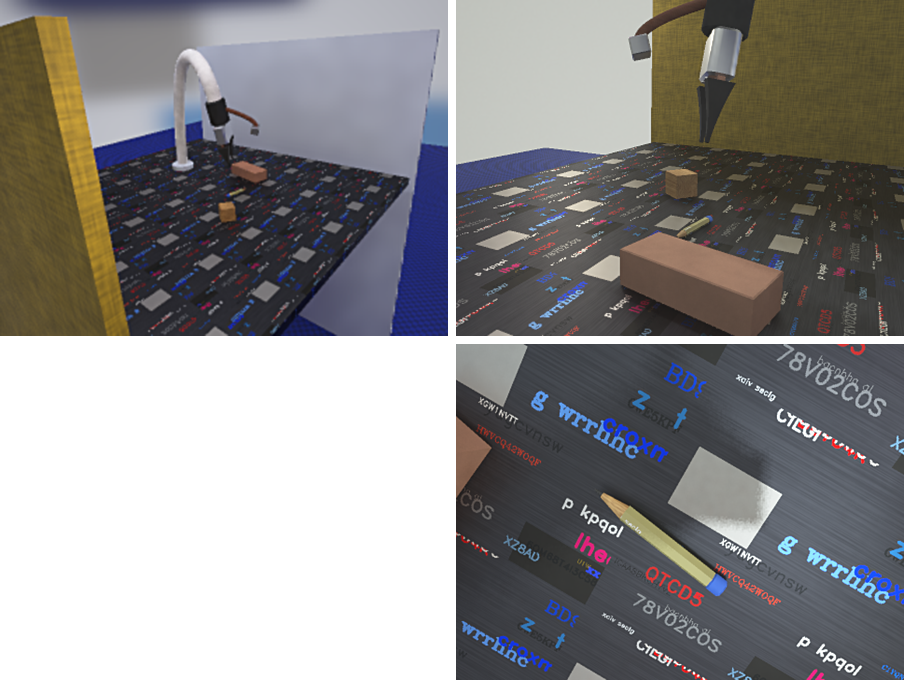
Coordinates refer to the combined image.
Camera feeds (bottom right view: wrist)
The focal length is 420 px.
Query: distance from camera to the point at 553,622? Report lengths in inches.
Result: 10.4 inches.
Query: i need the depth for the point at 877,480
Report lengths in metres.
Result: 0.216 metres.
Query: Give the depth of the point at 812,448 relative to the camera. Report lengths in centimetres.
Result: 21.7 centimetres.
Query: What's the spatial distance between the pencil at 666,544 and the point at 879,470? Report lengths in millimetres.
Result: 118 millimetres.
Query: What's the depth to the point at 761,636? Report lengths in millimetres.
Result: 246 millimetres.
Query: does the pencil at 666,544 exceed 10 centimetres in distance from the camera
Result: Yes.
